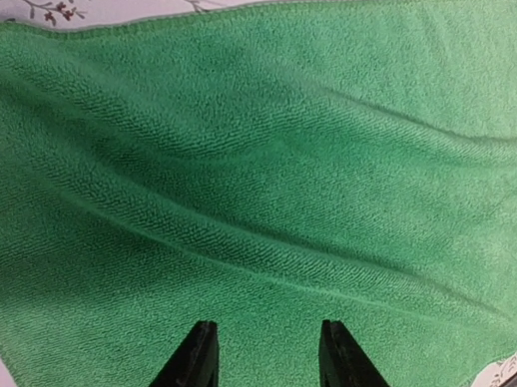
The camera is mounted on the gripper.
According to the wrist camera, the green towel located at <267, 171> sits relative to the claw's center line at 2.3 centimeters up.
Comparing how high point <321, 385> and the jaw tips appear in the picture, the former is lower.
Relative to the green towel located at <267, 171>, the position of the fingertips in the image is lower.
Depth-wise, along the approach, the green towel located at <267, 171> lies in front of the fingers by 6.5 centimeters.
